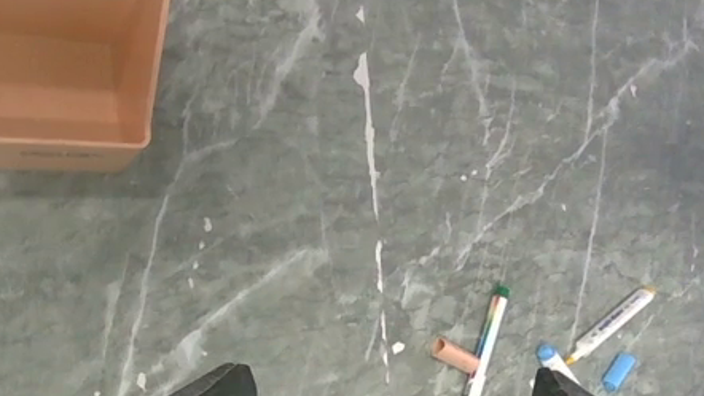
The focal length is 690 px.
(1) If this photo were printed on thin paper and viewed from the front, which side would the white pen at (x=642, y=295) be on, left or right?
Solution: right
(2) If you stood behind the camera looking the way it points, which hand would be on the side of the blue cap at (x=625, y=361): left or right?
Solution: right
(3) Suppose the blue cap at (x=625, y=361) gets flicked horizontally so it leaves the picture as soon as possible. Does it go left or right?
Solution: right
